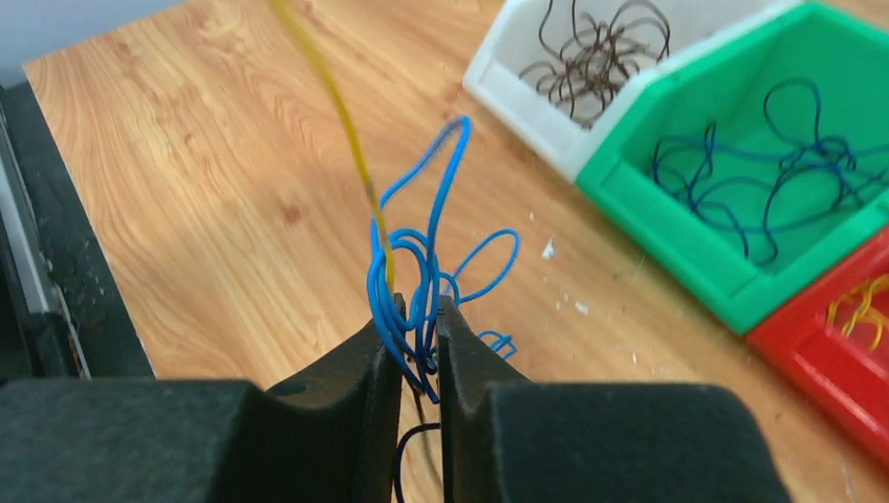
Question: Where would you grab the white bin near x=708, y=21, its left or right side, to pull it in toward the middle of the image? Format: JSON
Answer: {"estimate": "left"}

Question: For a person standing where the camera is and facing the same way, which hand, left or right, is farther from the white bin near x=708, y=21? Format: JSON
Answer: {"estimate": "left"}

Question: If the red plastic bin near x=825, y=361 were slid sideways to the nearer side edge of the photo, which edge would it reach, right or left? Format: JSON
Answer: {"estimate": "right"}

